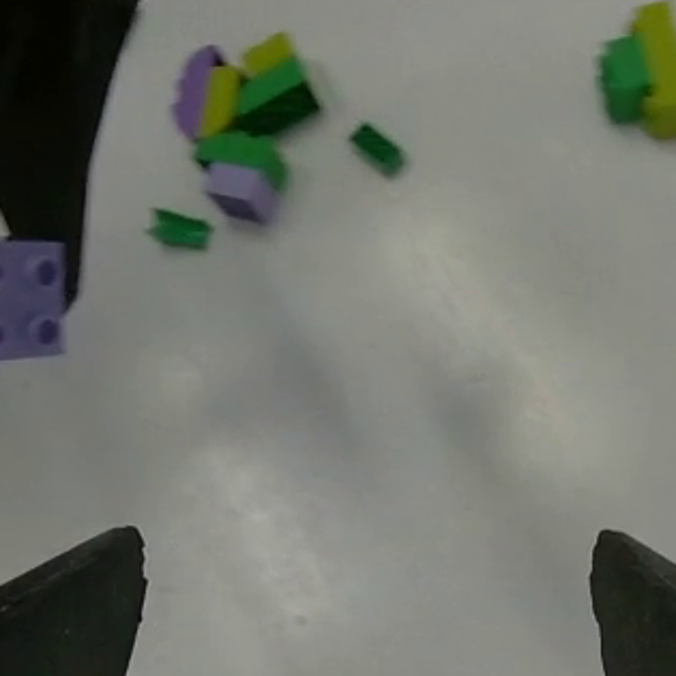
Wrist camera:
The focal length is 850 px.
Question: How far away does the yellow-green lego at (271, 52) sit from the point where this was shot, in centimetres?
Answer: 49.8

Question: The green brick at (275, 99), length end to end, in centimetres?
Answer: 4.9

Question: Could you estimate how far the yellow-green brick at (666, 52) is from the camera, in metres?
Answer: 0.440

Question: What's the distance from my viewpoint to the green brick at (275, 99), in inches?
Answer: 19.4

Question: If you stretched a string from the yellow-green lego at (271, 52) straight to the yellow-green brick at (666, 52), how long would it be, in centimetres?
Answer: 22.5

